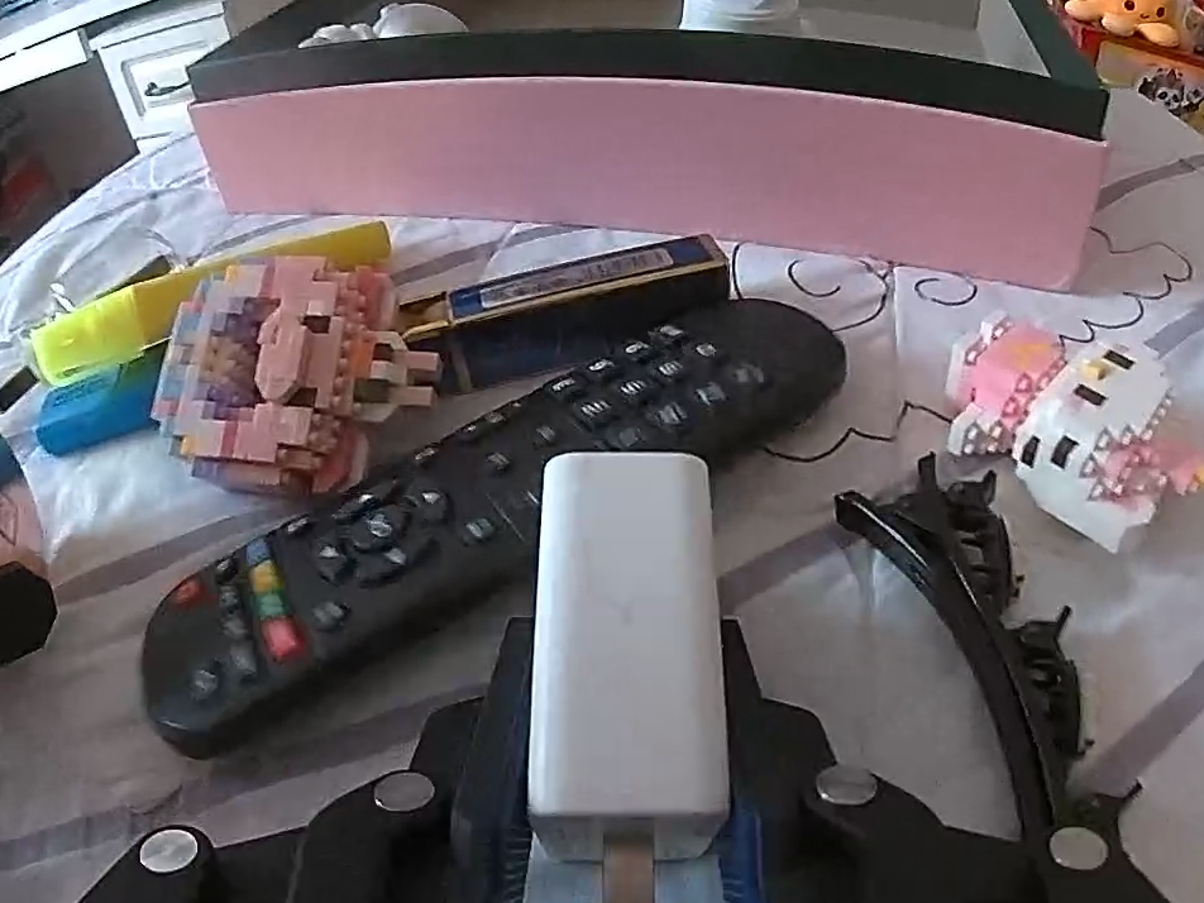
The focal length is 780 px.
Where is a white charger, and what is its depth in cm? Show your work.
Location: (624, 646)
Edge pixels: (530, 705), (725, 705)
Size in pixels = 725 - 530 = 195 px
Real size ~ 2.2 cm
Distance from the camera = focal length * real size / size in pixels = 780 * 2.2 / 195 = 8.8 cm
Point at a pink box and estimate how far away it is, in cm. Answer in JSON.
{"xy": [646, 166], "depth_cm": 19.5}
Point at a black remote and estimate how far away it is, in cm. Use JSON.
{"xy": [495, 507], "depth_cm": 13.4}
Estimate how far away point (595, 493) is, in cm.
10.2
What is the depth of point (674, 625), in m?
0.090
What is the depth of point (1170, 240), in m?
0.194
